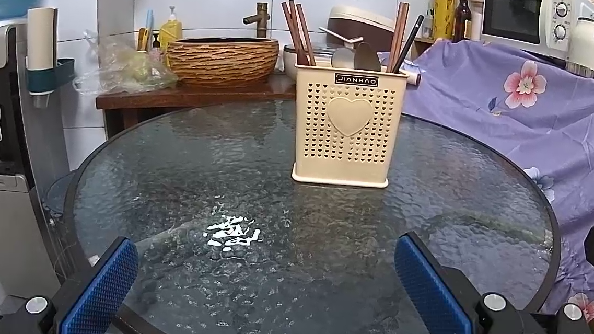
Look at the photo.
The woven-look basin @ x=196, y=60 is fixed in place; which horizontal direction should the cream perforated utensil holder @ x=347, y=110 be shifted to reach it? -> left
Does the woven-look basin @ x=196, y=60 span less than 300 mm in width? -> yep
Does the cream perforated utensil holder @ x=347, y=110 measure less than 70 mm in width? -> nope
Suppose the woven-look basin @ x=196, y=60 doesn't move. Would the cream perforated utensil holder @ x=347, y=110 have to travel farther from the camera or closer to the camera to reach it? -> farther
